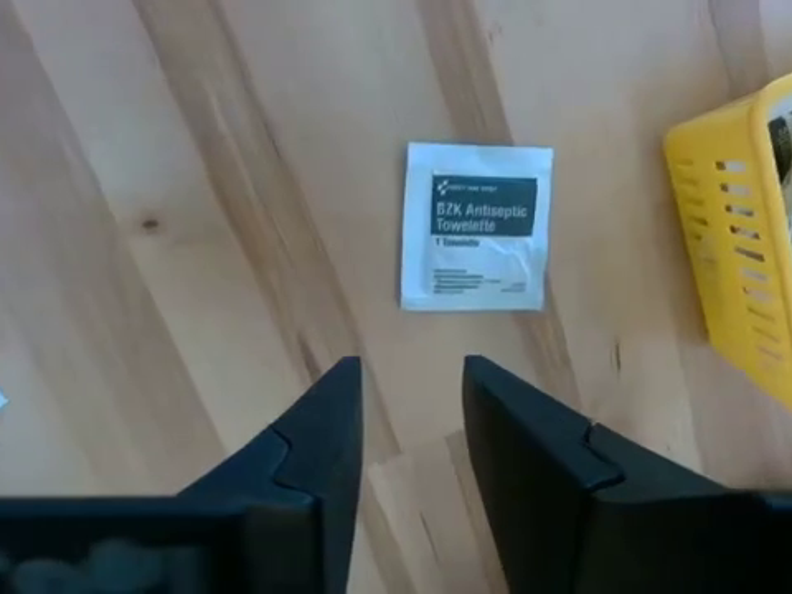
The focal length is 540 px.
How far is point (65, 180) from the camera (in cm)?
16.3
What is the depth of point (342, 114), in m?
0.172
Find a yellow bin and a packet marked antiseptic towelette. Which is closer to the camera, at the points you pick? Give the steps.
Yellow bin: pixel (773, 248), depth ~ 14.9 cm
Packet marked antiseptic towelette: pixel (472, 223), depth ~ 18.5 cm
Comparison: 14.9 < 18.5
Closer: yellow bin
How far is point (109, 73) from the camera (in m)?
0.159
